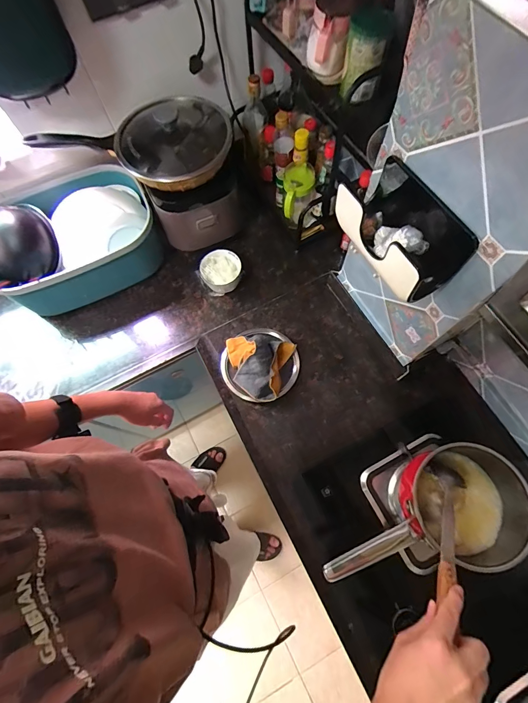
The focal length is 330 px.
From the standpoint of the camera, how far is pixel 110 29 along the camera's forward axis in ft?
2.18

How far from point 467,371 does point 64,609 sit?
2.651ft

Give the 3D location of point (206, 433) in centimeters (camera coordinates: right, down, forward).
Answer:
(-26.1, 37.5, 150.5)

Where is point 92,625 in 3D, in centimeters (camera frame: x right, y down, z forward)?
(-14.2, 22.8, 27.4)

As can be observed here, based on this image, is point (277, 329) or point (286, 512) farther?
point (277, 329)

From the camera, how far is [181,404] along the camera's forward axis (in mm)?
1542

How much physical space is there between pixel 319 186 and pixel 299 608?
1.47 m

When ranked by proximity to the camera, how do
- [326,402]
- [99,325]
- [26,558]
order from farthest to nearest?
[99,325]
[326,402]
[26,558]

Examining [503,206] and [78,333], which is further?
[78,333]

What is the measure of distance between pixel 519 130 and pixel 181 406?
144.4 cm

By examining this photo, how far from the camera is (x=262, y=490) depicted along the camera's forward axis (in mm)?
1422

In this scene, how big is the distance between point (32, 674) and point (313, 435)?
0.61 metres

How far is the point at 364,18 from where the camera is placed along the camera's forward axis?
55.3 centimetres

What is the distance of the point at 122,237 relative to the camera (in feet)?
2.59

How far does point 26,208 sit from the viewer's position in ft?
2.55

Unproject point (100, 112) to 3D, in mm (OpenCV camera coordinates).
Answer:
(-423, -623, 857)

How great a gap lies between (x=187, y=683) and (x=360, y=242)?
167.7 cm

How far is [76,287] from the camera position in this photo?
861 millimetres

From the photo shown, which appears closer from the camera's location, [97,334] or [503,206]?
[503,206]

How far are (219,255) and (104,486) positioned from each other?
0.65m

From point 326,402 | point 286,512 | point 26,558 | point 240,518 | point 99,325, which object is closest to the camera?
point 26,558

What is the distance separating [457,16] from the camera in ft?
1.12

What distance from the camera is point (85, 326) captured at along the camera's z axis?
869 millimetres
